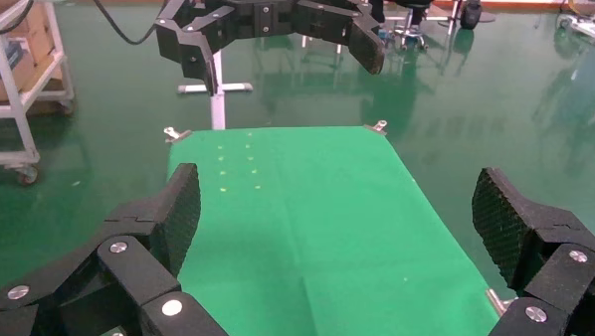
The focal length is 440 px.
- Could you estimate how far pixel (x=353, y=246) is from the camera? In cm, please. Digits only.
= 81.5
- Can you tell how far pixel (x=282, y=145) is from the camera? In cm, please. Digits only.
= 110.6
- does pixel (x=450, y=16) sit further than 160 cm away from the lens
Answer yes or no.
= Yes.
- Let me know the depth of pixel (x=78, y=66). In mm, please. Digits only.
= 2715
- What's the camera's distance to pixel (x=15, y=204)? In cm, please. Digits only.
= 164.6
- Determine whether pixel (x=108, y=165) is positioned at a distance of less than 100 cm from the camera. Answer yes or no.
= No.
